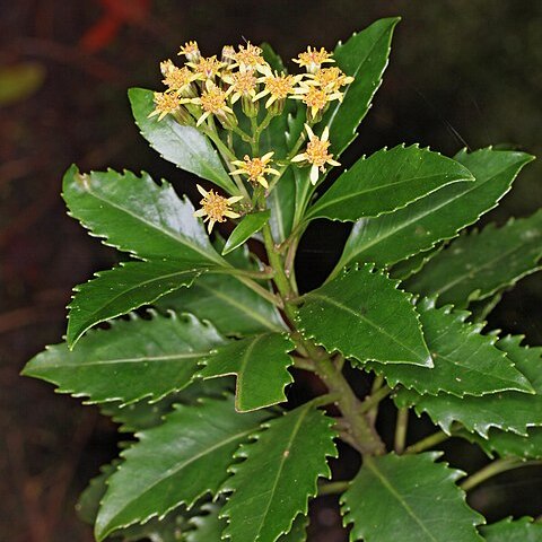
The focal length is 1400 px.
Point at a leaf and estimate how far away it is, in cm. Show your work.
Location: (130, 358)
Edge pixels: (26, 374), (223, 340)
Apparent size = √((223 - 26)² + (374 - 340)²) = 200 px
Real size ≈ 7.2 cm
Depth = focal length × real size / apparent size = 1400 × 7.2 / 200 = 50.4 cm
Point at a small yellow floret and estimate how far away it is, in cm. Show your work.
Location: (216, 207)
Edge pixels: (200, 203), (239, 215)
Apparent size = √((239 - 200)² + (215 - 203)²) = 41 px
Real size ≈ 1.3 cm
Depth = focal length × real size / apparent size = 1400 × 1.3 / 41 = 44.4 cm
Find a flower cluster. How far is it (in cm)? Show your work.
Location: (258, 103)
Edge pixels: (156, 103), (321, 119)
Apparent size = √((321 - 156)² + (119 - 103)²) = 166 px
Real size ≈ 5.3 cm
Depth = focal length × real size / apparent size = 1400 × 5.3 / 166 = 44.7 cm
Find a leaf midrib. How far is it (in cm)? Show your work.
Location: (431, 211)
Edge pixels: (341, 259), (513, 164)
Apparent size = √((513 - 341)² + (259 - 164)²) = 196 px
Real size ≈ 6.8 cm
Depth = focal length × real size / apparent size = 1400 × 6.8 / 196 = 48.6 cm
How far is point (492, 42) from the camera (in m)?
0.72
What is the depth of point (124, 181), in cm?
49.2
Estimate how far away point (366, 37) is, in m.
0.49
